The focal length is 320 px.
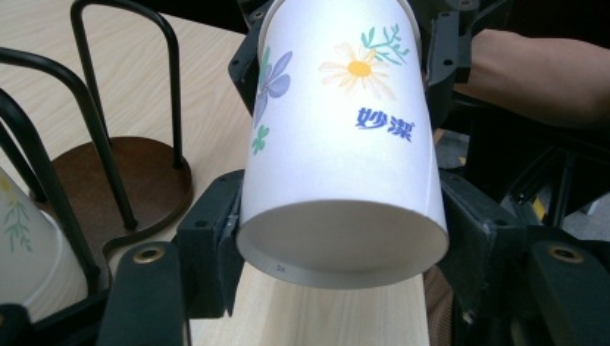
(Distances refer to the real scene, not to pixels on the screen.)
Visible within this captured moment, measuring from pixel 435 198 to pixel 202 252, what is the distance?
0.049 m

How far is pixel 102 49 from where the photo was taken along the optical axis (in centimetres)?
39.9

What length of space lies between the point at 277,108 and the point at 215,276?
0.130 ft

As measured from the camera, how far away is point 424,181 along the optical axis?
65 mm

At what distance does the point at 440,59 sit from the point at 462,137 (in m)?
1.779

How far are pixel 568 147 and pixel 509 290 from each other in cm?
41.8

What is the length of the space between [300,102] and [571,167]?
146.4cm

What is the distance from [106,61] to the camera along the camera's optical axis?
15.01 inches

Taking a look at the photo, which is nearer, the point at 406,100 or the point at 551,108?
the point at 406,100

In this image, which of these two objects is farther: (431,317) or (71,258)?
(431,317)

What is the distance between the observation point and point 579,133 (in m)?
0.363

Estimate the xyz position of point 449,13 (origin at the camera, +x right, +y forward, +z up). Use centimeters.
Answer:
(5.5, 12.2, 6.1)

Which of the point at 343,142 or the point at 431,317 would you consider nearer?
the point at 343,142

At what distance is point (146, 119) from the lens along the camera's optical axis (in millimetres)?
317

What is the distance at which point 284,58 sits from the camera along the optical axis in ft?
0.267

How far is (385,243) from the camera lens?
0.231ft

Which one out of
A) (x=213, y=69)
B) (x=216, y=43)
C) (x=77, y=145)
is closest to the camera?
(x=77, y=145)

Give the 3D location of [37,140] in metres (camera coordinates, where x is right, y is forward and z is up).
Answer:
(-0.105, 0.125, 0.013)

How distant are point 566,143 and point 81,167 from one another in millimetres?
495

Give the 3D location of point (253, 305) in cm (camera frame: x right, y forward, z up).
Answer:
(-3.3, 20.4, -8.4)

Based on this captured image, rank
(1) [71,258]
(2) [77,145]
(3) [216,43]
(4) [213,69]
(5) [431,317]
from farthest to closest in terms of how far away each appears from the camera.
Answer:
1. (3) [216,43]
2. (4) [213,69]
3. (5) [431,317]
4. (2) [77,145]
5. (1) [71,258]

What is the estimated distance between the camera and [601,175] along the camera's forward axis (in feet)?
3.516

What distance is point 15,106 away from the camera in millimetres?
118
